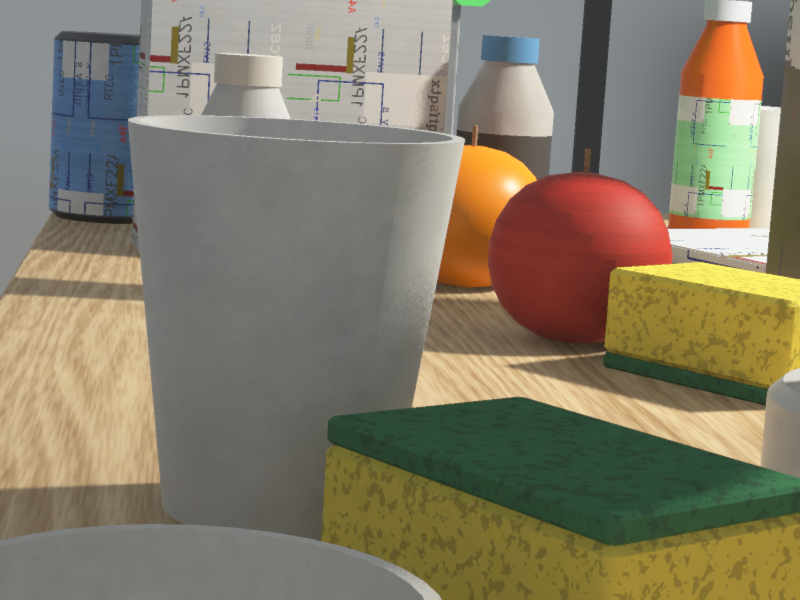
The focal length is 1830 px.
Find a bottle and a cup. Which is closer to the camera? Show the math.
Bottle: at (717, 124), depth ≈ 116.8 cm
Cup: at (280, 298), depth ≈ 43.5 cm
Depths: 43.5 < 116.8
Closer: cup
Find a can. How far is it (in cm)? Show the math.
Pixel: (93, 126)
Endpoints: (89, 221), (97, 32)
Size in the image = √((97 − 89)² + (221 − 32)²) = 189 px
True size ≈ 11.0 cm
Depth = focal length × true size ÷ size in the image = 1830 × 11.0 ÷ 189 = 106.5 cm
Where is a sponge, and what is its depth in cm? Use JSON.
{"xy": [704, 327], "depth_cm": 67.5}
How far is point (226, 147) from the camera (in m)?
0.427
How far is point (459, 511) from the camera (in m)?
0.378
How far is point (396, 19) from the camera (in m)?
0.950
